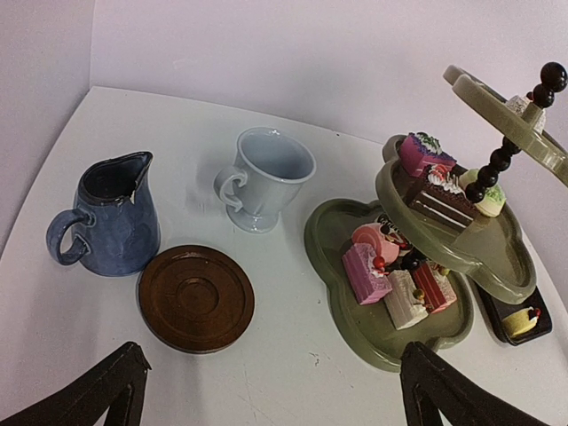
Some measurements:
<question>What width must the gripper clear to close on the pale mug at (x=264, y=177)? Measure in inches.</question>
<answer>2.9 inches</answer>
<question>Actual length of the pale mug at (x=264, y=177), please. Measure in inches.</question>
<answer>4.6 inches</answer>
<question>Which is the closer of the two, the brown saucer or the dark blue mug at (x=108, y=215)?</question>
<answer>the dark blue mug</answer>
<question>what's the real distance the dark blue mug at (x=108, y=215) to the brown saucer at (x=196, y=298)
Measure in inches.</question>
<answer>4.4 inches</answer>
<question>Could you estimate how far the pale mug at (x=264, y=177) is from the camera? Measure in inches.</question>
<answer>11.1 inches</answer>
